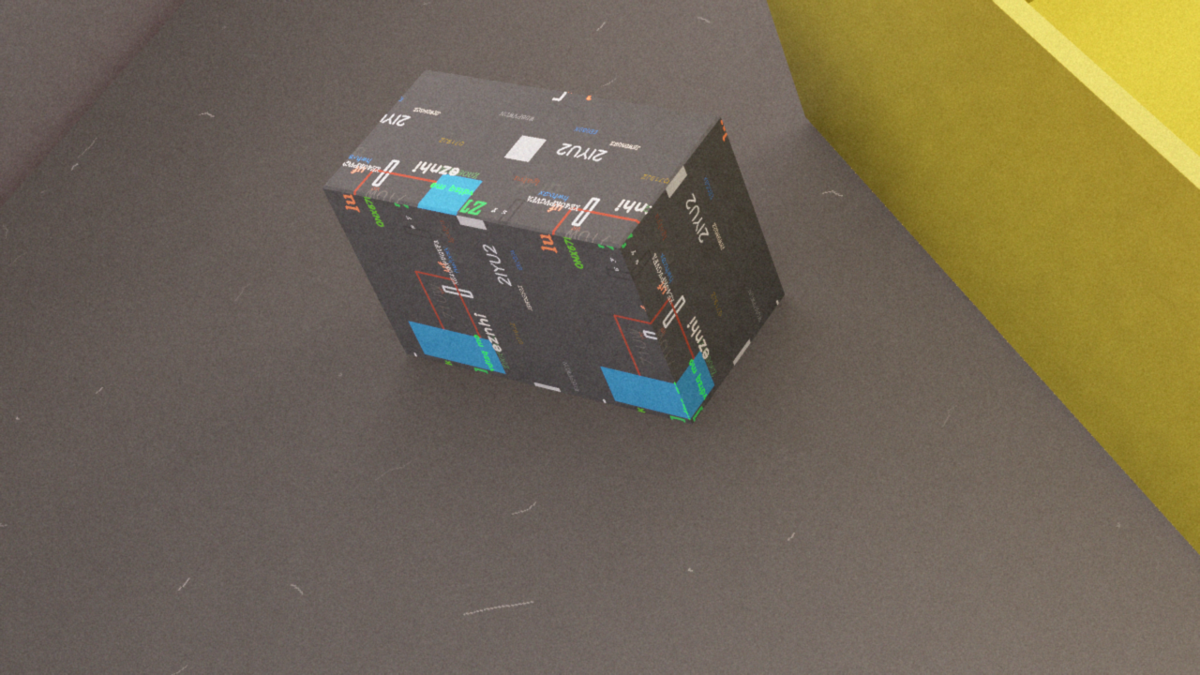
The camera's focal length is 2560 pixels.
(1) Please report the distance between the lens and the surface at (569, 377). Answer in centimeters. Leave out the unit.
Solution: 83.7
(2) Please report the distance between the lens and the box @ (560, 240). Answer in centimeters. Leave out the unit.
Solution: 78.1
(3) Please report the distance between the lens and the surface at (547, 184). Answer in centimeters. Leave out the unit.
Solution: 79.9
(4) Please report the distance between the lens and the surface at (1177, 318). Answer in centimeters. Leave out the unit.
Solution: 62.7
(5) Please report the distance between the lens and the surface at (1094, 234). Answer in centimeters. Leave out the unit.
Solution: 65.7
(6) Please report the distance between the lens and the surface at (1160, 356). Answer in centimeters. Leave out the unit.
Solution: 65.6
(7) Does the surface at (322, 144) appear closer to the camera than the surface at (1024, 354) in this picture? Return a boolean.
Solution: False
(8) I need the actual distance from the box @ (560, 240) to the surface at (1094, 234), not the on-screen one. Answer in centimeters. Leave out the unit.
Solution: 18.7
